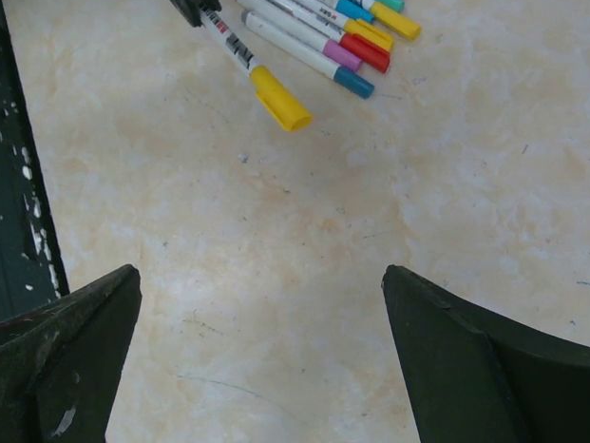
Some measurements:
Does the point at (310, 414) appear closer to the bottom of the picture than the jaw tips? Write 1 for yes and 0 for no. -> 1
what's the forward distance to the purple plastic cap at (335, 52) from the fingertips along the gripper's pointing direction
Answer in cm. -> 21.7
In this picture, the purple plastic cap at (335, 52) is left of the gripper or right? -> right
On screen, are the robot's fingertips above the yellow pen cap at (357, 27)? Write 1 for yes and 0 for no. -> 0
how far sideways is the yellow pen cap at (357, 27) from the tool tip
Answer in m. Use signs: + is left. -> -0.067
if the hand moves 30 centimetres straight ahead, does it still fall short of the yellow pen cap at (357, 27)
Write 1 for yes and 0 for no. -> 0
